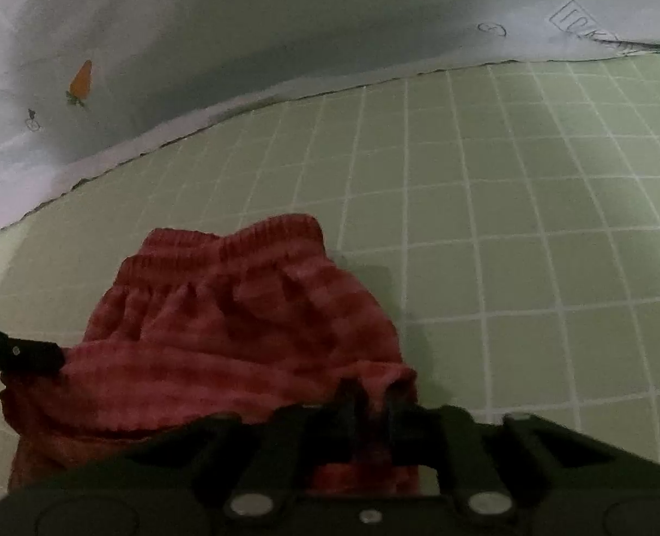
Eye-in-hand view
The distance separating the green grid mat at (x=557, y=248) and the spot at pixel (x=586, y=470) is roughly 6.4 inches.
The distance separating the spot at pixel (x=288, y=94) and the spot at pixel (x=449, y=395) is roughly 12.1 inches.
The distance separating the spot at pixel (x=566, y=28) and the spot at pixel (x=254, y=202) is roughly 12.8 inches.
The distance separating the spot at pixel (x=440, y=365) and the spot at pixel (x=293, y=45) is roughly 12.0 inches.
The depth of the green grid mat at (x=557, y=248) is 7.5 inches.
